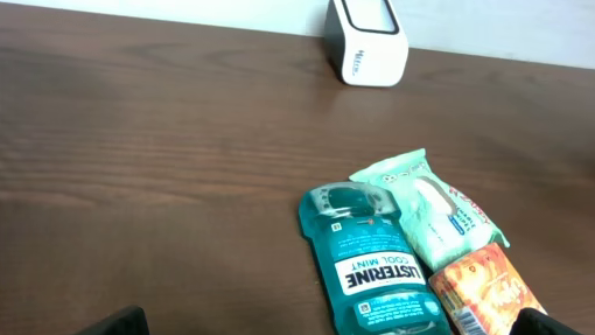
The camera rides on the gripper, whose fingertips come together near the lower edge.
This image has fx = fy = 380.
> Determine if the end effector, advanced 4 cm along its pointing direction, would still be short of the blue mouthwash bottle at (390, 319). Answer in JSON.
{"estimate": true}
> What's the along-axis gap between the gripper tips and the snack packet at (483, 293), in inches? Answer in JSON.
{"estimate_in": 5}
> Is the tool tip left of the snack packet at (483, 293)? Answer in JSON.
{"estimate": true}
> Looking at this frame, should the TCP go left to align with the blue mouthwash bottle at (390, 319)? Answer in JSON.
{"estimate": false}
